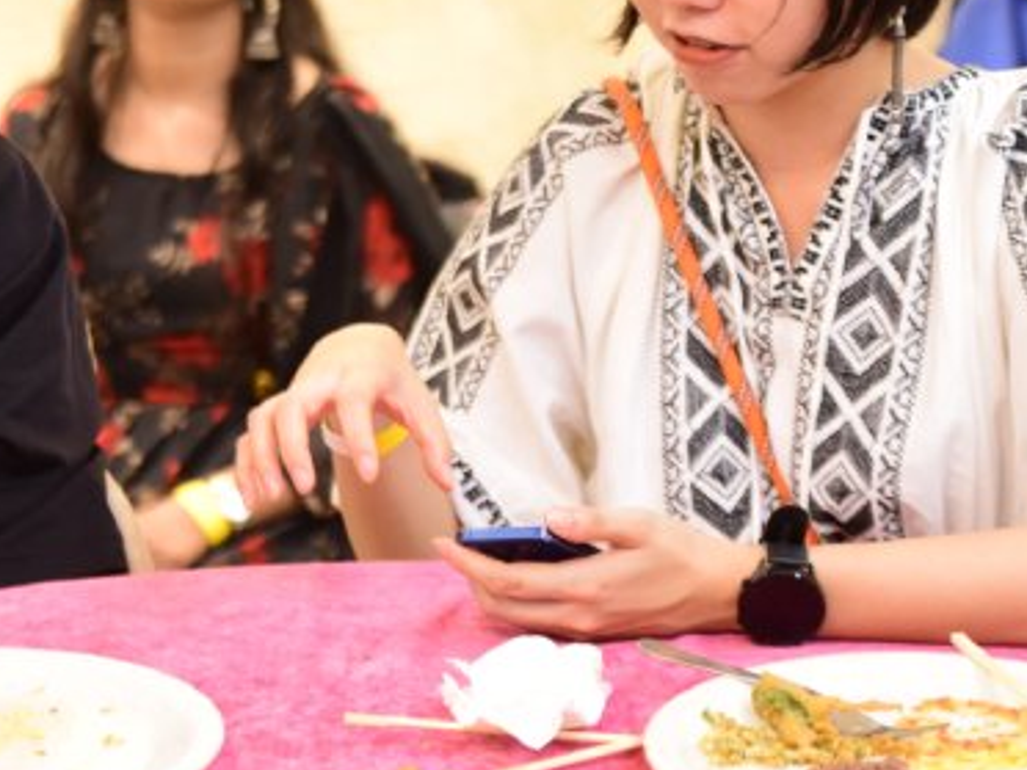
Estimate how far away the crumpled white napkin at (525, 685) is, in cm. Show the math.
Edges: (439, 689), (610, 689)
True size ≈ 9.7 cm
Apparent size = 610 − 439 = 171 px
Focal length ≈ 2510 px
Distance = focal length × true size / apparent size = 2510 × 9.7 / 171 = 142.4 cm
